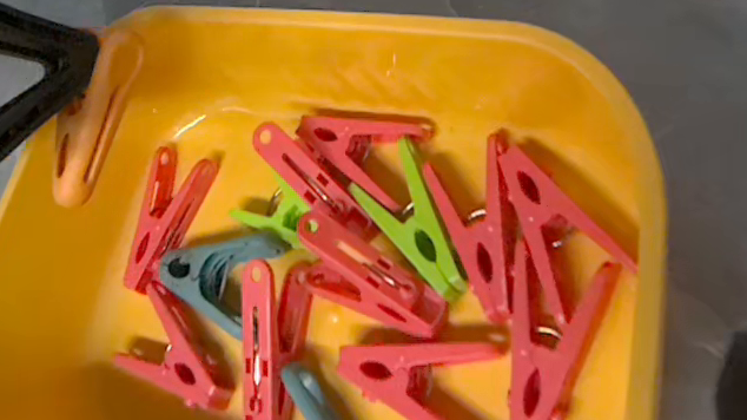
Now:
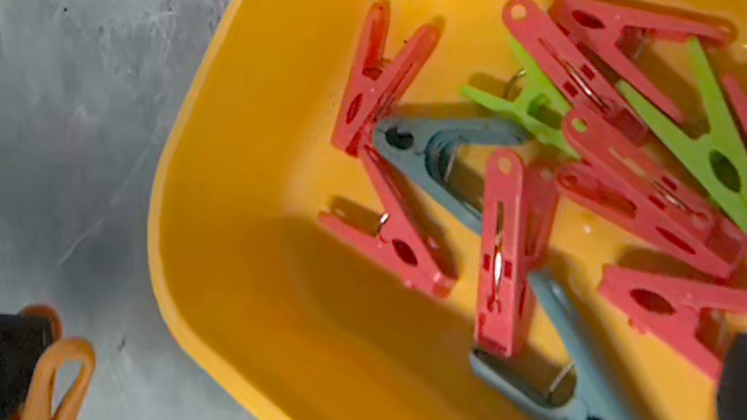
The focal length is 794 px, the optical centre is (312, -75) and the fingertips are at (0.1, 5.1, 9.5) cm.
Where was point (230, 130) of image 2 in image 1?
[28, 286]
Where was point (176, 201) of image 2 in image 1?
out of view
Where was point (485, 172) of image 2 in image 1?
[243, 284]
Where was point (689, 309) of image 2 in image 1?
[402, 370]
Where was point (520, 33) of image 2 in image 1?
[267, 155]
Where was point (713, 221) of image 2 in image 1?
[417, 290]
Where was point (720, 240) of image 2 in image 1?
[422, 305]
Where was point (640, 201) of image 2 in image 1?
[361, 284]
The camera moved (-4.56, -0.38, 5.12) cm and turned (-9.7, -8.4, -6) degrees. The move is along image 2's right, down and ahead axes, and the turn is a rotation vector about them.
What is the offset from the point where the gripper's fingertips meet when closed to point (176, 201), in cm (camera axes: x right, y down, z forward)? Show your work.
Same point in image 1: out of view, so can't triangulate
Depth ≈ 26.9 cm
Right of the camera ≈ -4.6 cm
Down from the camera ≈ 8.7 cm
From the fingertips = (right, down, depth) - fingertips = (-4.6, 8.7, 26.9) - (0.1, 5.1, 9.5) = (-4.7, 3.6, 17.4) cm
Is that point where the fingertips would close? no
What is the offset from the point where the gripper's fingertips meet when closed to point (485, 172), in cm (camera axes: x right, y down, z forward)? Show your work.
Same point in image 1: (243, 284)
Lens distortion: small
Corrected for the turn = (243, 284) rotated by (9.7, 8.4, 6) degrees = (332, 128)
Disparity in x = 332 - 485 = -153 px
Pixels from centre = 332 - 312 = 20 px
Depth = (focal length · move right - pixels from centre · move ahead) / disparity = (794 · (-4.56) - 20 · 5.12) / (-153) = (-3620.64 - 102.4) / (-153) = -3723.04 / (-153) = 24.3 cm
Right of the camera ≈ 5.3 cm
Down from the camera ≈ 7.1 cm
From the fingertips = (right, down, depth) - fingertips = (5.3, 7.1, 24.3) - (0.1, 5.1, 9.5) = (5.2, 2.0, 14.8) cm
Is that point where the fingertips would close? no
